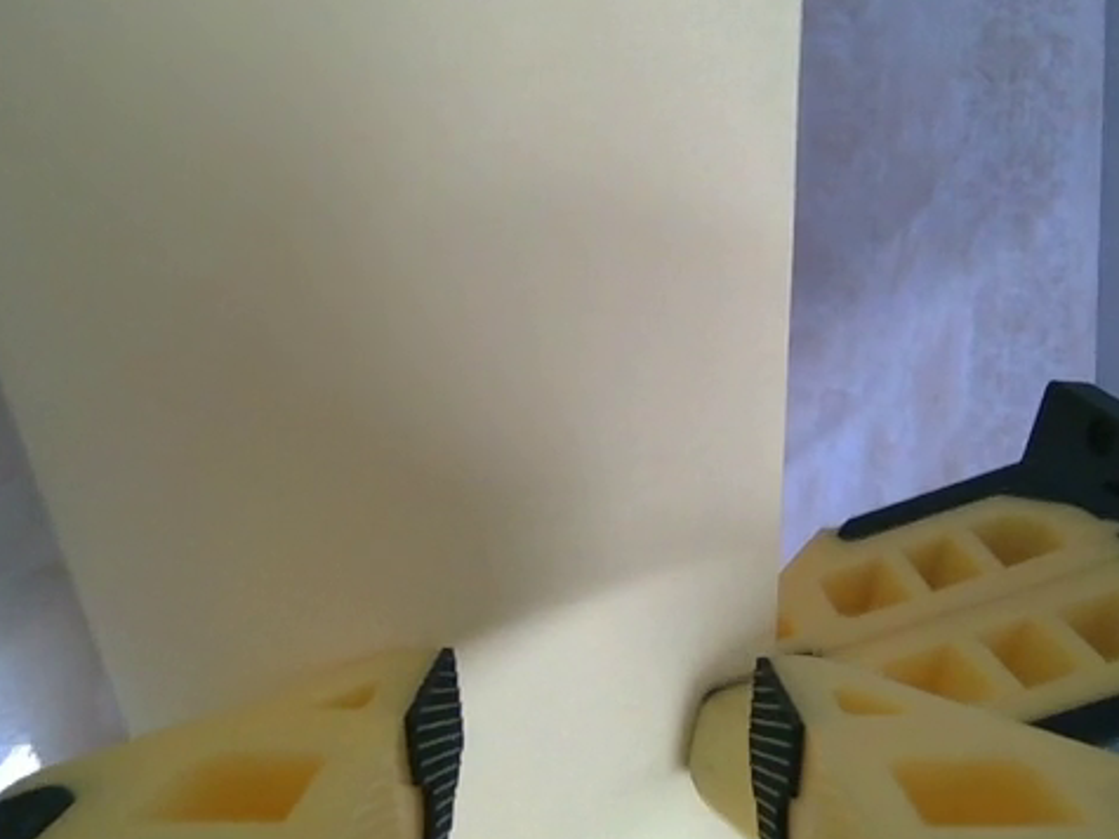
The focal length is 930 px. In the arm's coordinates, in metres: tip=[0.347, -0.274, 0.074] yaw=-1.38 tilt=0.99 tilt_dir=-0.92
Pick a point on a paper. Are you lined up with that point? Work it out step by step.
Paper: at (361, 180)
Spot straight below the gripper: (506, 664)
Offset right in the image ≈ -0.021 m
Offset up in the image ≈ 0.051 m
Image right, in the arm's axes = (cos(yaw), sin(yaw)) = (cos(-1.38), sin(-1.38)) = (0.190, -0.982)
Image up, in the arm's axes = (-sin(yaw), cos(yaw)) = (0.982, 0.190)
Move = offset right * image right + offset up * image up = -0.021 * (0.190, -0.982) + 0.051 * (0.982, 0.190) = (0.046, 0.030) m
Goal = tip + move = (0.347, -0.274) + (0.046, 0.030) = (0.393, -0.244) m
Distance to move = sqrt(0.046^2 + 0.030^2) = 0.055 m
Lined up (within 0.02 m)? 0.055 >= 0.02, so no
